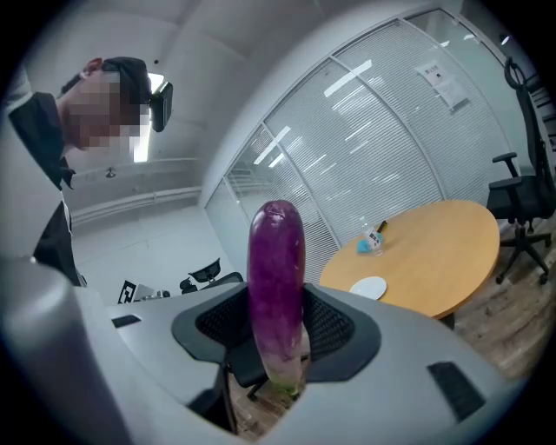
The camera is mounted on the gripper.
Query: What is the distance between the spot at pixel column 330, row 224 and the spot at pixel column 333, row 211, measured point to point (cm)?
Result: 14
Query: Tell me how far into the scene the spot at pixel column 173, row 153 sits, measured from the camera. Measure in cm.
Result: 208
Query: Find out if the eggplant at column 276, row 269 is farther than 4 cm from the camera
Yes or no?
Result: Yes.
Query: By how much does the camera's distance to the spot at pixel column 218, row 249 exceed its distance to the spot at pixel column 364, row 251 (cm)?
Result: 190
Query: Compute the depth of the spot at pixel column 217, row 236 in camera coordinates. Measure in cm.
Result: 266
Query: Report the depth value at the spot at pixel column 314, row 245. Measure in cm.
Result: 146
Query: If I'm looking through this camera, how far away is the spot at pixel column 333, row 211 (cm)?
Result: 124
